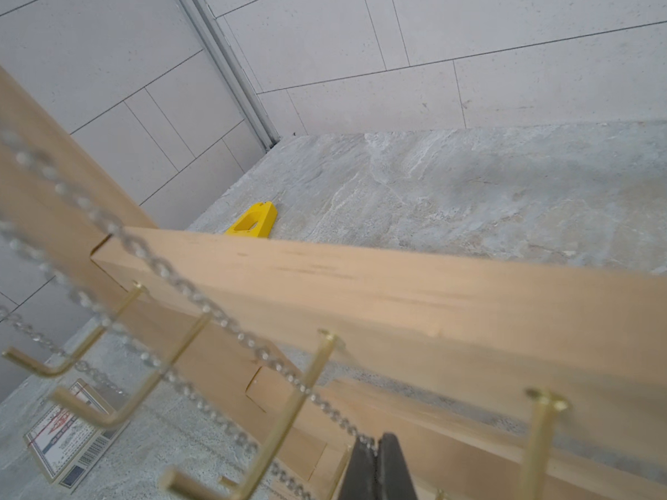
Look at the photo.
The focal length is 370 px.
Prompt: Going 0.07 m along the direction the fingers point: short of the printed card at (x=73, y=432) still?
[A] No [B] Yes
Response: [B]

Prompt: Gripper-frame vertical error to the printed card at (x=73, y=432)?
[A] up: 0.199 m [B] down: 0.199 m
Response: [B]

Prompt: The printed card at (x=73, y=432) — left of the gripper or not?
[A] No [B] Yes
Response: [B]

